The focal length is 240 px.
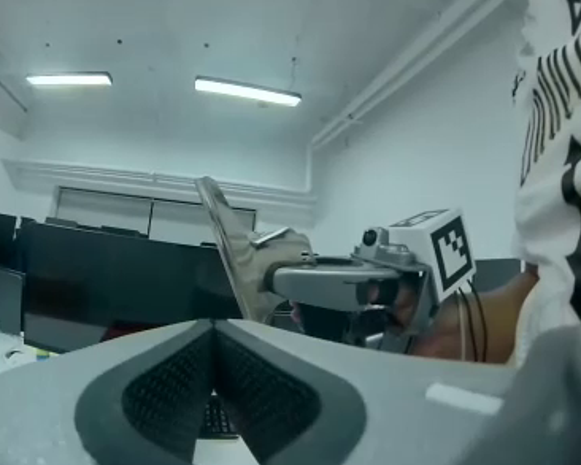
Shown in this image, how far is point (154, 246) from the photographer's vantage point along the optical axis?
1.769ft

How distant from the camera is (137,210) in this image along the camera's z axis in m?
3.299

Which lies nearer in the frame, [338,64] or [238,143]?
[338,64]

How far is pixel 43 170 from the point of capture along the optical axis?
7.468ft

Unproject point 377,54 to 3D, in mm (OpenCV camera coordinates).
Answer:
(1150, -2012, 2466)

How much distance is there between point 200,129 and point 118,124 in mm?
1352

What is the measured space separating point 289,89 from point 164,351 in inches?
142.32

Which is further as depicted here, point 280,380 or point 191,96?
point 191,96

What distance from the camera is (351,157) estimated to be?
3405 millimetres

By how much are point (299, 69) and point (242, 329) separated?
10.912ft

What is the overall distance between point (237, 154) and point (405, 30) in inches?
107.08

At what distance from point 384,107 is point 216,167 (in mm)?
2444

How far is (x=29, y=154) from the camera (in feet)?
7.311

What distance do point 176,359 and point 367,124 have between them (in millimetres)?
3561

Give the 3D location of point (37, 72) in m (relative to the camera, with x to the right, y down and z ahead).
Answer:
(-3.511, -2.369, 1.715)

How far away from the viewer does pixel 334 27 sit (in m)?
2.093

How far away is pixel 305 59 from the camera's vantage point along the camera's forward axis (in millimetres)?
2536

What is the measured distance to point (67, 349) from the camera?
1.438ft

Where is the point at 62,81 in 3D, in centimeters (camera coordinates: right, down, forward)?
(-247.3, -174.0, 157.1)

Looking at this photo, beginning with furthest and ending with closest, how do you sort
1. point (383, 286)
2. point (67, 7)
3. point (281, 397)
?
point (67, 7) → point (383, 286) → point (281, 397)

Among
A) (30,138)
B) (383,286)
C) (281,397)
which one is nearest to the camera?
(281,397)

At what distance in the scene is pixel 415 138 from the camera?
2.443 meters

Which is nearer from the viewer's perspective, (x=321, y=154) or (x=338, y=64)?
(x=338, y=64)
